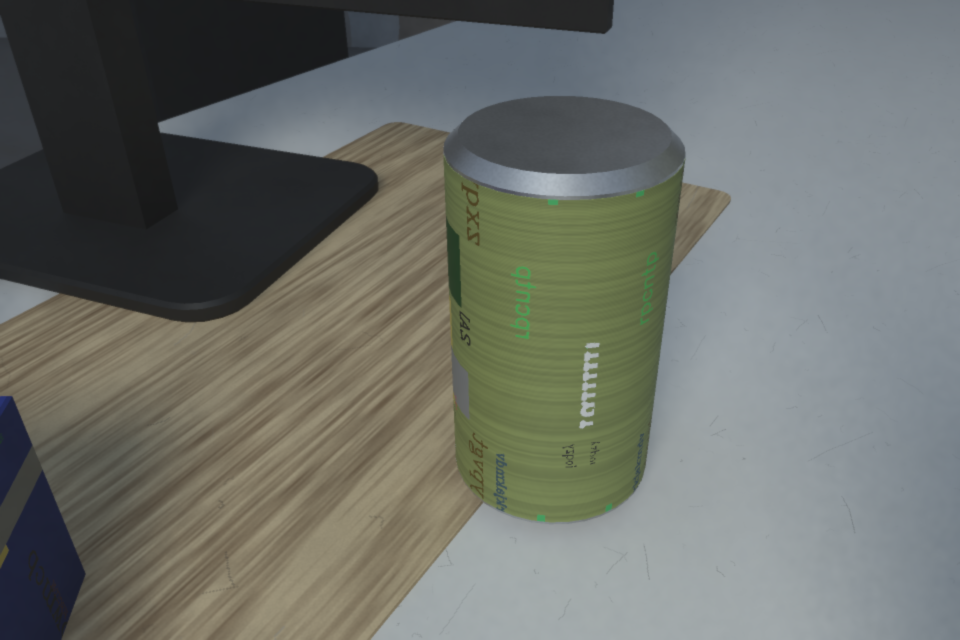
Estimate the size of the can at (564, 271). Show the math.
Real size ≈ 13.1 cm
Endpoints: (564, 96), (564, 523)
Apparent size = 523 - 96 = 427 px
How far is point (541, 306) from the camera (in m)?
0.221
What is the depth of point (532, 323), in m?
0.225
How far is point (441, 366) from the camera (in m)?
0.343
